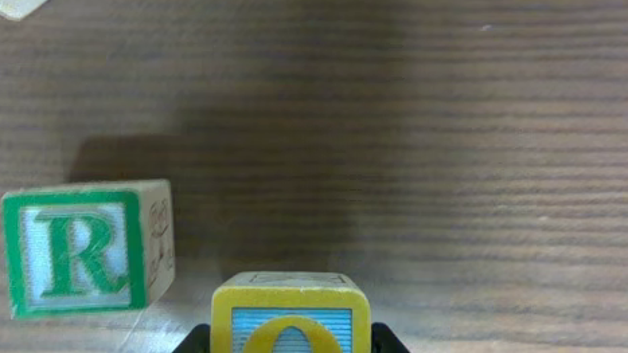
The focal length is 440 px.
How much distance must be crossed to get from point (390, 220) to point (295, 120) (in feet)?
0.132

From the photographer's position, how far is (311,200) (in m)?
0.126

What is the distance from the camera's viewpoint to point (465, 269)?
13.2 cm

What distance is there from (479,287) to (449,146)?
0.043 metres

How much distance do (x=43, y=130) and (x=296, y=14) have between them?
0.077 m

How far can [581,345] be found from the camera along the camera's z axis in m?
0.138

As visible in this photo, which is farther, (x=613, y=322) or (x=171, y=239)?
(x=613, y=322)

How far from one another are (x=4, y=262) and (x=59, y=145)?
0.037 m

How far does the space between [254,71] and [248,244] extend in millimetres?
49

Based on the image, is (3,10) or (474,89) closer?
(3,10)

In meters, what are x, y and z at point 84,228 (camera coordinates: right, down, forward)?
(-0.050, 0.011, 0.090)

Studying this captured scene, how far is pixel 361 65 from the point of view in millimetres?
126

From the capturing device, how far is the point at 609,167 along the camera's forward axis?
136mm

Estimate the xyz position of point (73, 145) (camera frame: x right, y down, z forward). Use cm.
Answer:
(-6.7, -0.9, 11.7)

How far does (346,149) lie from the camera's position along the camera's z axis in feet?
0.415

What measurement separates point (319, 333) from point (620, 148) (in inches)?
4.43

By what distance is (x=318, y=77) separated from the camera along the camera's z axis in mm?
125

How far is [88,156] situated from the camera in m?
0.118

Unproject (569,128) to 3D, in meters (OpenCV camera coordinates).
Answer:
(0.074, -0.014, 0.134)

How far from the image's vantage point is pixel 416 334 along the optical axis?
0.131m
